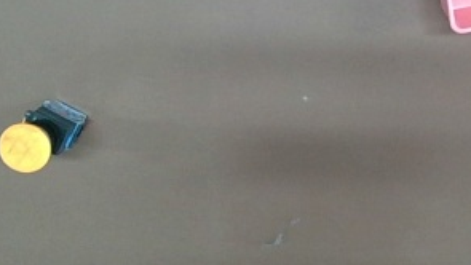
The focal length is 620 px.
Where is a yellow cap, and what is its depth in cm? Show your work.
Pixel: (26, 147)
Edge pixels: (25, 123), (25, 171)
Size in the image = 171 - 123 = 48 px
True size ≈ 3.7 cm
Depth = focal length * true size / size in the image = 620 * 3.7 / 48 = 47.8 cm
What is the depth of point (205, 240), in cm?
56.1
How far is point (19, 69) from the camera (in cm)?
53.3
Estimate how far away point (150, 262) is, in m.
0.56
